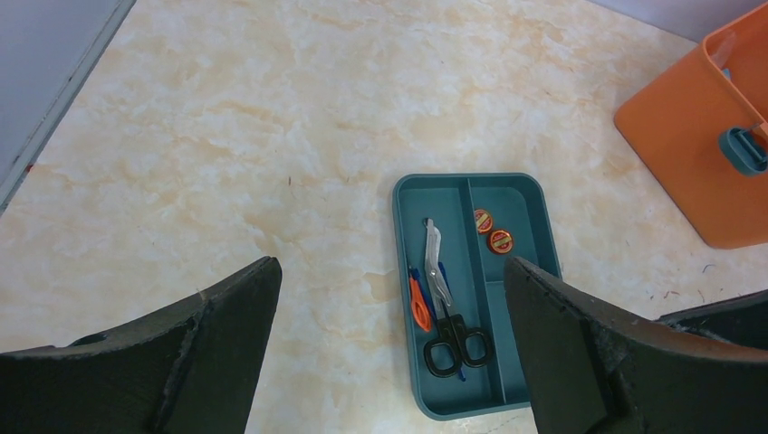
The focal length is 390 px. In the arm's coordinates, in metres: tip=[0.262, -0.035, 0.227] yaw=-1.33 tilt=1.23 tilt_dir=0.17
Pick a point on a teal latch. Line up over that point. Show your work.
Teal latch: pixel (743, 151)
Going straight down, the gripper lands at: (343, 320)
Offset right in the image: about 0.347 m
Offset up in the image: about 0.146 m
Image right, in the arm's axes = (cos(yaw), sin(yaw)) = (cos(-1.33), sin(-1.33)) = (0.238, -0.971)
Image up, in the arm's axes = (-sin(yaw), cos(yaw)) = (0.971, 0.238)
Move = offset right * image right + offset up * image up = 0.347 * (0.238, -0.971) + 0.146 * (0.971, 0.238) = (0.224, -0.302) m
Target = tip + move = (0.262, -0.035) + (0.224, -0.302) = (0.486, -0.337) m
Distance to move = sqrt(0.224^2 + (-0.302)^2) = 0.376 m
Lined up to begin with (within 0.02 m)? 0.376 >= 0.02, so no
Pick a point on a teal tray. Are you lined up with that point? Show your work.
Teal tray: pixel (441, 198)
Going straight down, the gripper lands at: (343, 320)
Offset right in the image: about 0.094 m
Offset up in the image: about 0.124 m
Image right, in the arm's axes = (cos(yaw), sin(yaw)) = (cos(-1.33), sin(-1.33)) = (0.238, -0.971)
Image up, in the arm's axes = (-sin(yaw), cos(yaw)) = (0.971, 0.238)
Move = offset right * image right + offset up * image up = 0.094 * (0.238, -0.971) + 0.124 * (0.971, 0.238) = (0.143, -0.062) m
Target = tip + move = (0.262, -0.035) + (0.143, -0.062) = (0.405, -0.097) m
Distance to move = sqrt(0.143^2 + (-0.062)^2) = 0.156 m
Lined up (within 0.02 m)? 0.156 >= 0.02, so no
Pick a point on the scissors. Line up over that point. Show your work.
Scissors: pixel (455, 334)
Going straight down, the gripper lands at: (343, 320)
Offset right in the image: about 0.097 m
Offset up in the image: about -0.011 m
Image right, in the arm's axes = (cos(yaw), sin(yaw)) = (cos(-1.33), sin(-1.33)) = (0.238, -0.971)
Image up, in the arm's axes = (-sin(yaw), cos(yaw)) = (0.971, 0.238)
Move = offset right * image right + offset up * image up = 0.097 * (0.238, -0.971) + (-0.011) * (0.971, 0.238) = (0.012, -0.097) m
Target = tip + move = (0.262, -0.035) + (0.012, -0.097) = (0.274, -0.132) m
Distance to move = sqrt(0.012^2 + (-0.097)^2) = 0.098 m
Lined up to begin with (within 0.02 m)? 0.098 >= 0.02, so no
